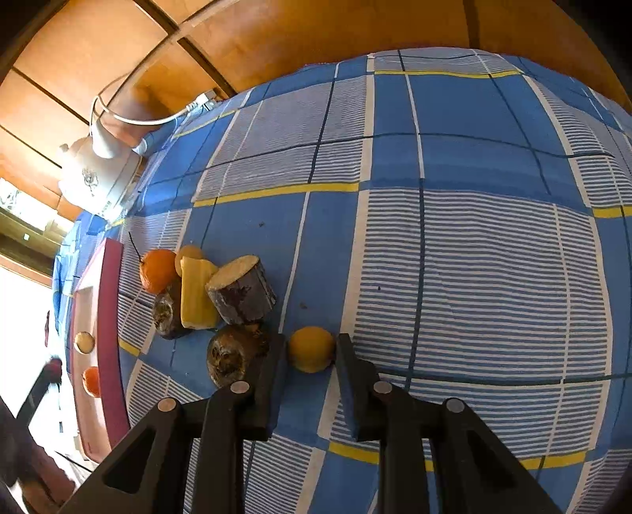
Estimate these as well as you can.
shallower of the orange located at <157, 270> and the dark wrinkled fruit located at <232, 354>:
dark wrinkled fruit
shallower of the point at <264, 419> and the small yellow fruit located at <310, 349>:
point at <264, 419>
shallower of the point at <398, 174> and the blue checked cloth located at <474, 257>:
blue checked cloth located at <474, 257>
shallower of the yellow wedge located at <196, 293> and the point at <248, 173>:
yellow wedge located at <196, 293>
